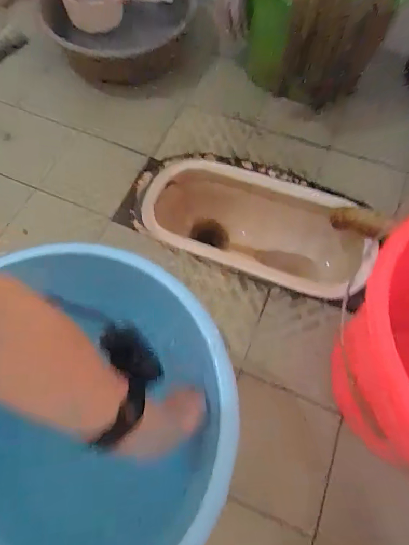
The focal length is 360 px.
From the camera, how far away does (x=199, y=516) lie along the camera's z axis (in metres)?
0.310

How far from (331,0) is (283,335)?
71.3cm

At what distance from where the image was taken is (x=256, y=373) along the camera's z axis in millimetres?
682

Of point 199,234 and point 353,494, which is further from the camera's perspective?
point 199,234

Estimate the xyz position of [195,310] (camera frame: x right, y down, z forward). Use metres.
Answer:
(-0.010, 0.042, 0.402)

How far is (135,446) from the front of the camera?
366 mm

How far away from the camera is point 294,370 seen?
67.4 cm

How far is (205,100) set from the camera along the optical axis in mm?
979

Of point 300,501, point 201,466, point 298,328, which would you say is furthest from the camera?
point 298,328

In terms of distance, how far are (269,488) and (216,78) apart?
94.7 cm

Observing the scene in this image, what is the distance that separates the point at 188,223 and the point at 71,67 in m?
0.503

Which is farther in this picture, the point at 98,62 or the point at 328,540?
the point at 98,62

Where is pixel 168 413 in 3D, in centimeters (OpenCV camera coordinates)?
(-3.9, 15.0, 38.5)

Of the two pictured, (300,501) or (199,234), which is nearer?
(300,501)

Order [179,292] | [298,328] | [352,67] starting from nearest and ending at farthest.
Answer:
1. [179,292]
2. [298,328]
3. [352,67]

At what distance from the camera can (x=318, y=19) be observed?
0.796 metres

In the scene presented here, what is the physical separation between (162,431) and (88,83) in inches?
36.32

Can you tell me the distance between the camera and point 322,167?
3.187 ft

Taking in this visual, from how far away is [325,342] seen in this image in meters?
0.688

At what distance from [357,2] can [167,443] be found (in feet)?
2.950

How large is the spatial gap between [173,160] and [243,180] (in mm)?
182

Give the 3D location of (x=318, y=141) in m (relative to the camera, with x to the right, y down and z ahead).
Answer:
(0.300, -0.343, 0.945)

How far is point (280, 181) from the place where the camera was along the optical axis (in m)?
0.896
